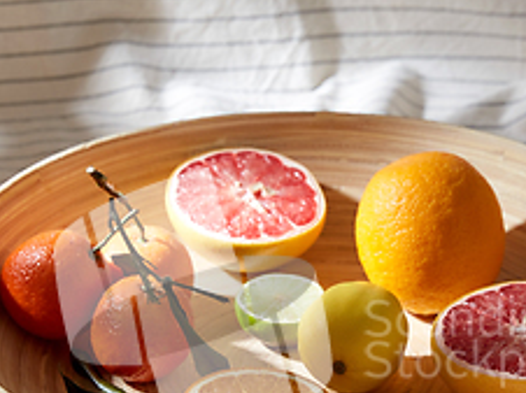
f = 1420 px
Operator: From this vantage point, how far off is the whole orange @ 429,231? Measure in mm. Digits only.
Robot: 729
Operator: What's the camera depth reading for the spot at pixel 250,305? Measure in mm. Digits only.
Robot: 747
Operator: Estimate the distance between the camera and the spot at pixel 280,217. Measure in mm. Digits only.
Robot: 790
Operator: What's the distance to the spot at pixel 17,205 from the camera position? Measure in mm. Digits only.
Robot: 788
Operator: Checking: how far is the spot at pixel 515,336 from my camera right now? Measure in mm. Digits only.
Robot: 697
Operator: Straight-line distance, the whole orange @ 429,231 to the spot at pixel 280,217? Measure in mm. Digits only.
Robot: 100
